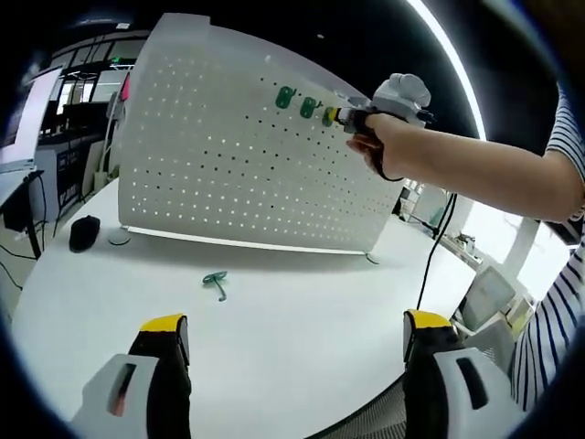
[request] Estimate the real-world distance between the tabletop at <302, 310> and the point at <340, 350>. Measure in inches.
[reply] Estimated: 3.7 inches.
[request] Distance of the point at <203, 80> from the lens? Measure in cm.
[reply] Around 22.9 centimeters.
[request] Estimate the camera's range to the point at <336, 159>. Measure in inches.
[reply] 15.9 inches.
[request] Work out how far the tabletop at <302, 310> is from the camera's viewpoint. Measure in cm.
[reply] 29.9 centimeters or so.
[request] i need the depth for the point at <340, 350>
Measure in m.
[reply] Somewhere near 0.240 meters.
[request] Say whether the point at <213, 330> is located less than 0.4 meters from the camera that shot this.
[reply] yes
